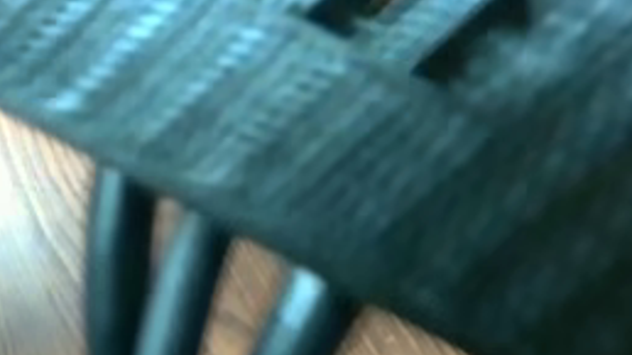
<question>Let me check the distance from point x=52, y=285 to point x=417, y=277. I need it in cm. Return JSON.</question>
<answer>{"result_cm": 40.9}</answer>
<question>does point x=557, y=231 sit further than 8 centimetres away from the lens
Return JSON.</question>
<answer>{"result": false}</answer>
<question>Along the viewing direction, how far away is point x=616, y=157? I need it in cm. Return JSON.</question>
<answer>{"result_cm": 3.5}</answer>
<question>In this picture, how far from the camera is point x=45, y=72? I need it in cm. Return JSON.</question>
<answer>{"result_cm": 3.6}</answer>
